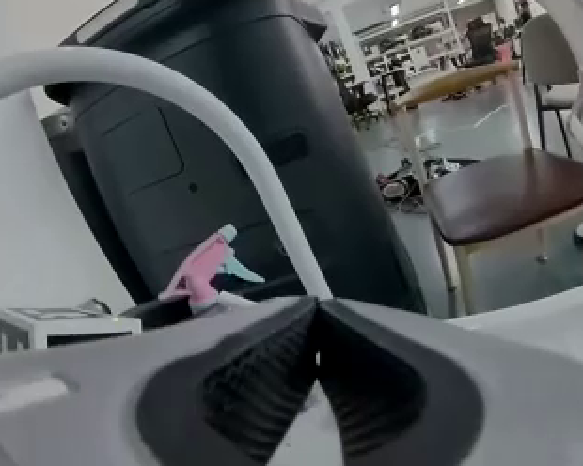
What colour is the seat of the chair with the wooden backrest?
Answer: The seat is dark brown.
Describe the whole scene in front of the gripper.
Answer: The gripper is in front of a large dark plastic bin, with a pink and light blue spray nozzle and a curved white tube nearby. To the right is a chair, with cables and other items on the floor behind it. Further back is a bright workspace with shelves and office chairs.
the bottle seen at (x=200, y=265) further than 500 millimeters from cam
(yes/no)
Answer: no
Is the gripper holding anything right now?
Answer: No, the gripper doesn't appear to be holding anything.
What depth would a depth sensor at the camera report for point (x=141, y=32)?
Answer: approx. 360 millimeters
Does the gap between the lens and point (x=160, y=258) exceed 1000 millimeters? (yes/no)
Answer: no
